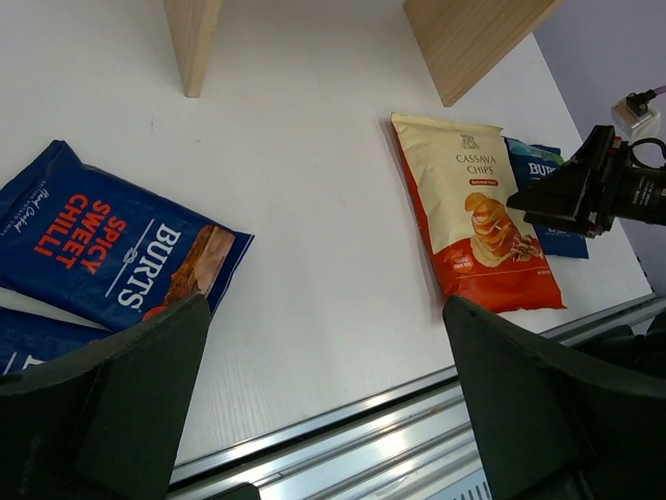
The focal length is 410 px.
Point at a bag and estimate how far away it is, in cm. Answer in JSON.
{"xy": [489, 260], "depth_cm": 48.6}
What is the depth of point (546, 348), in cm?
9.6
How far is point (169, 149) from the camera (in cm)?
40.7
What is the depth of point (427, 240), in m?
0.500
